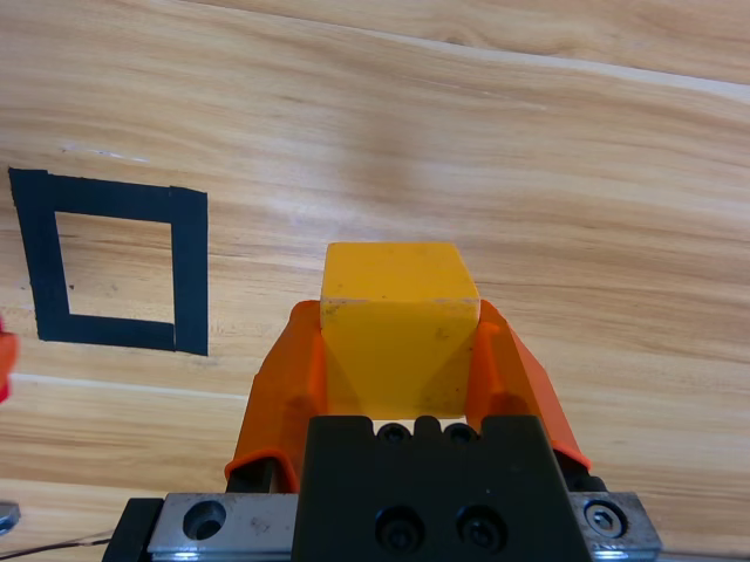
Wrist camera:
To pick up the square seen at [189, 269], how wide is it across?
Close to 102 mm.
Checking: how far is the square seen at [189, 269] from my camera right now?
It's roughly 261 mm from the lens.
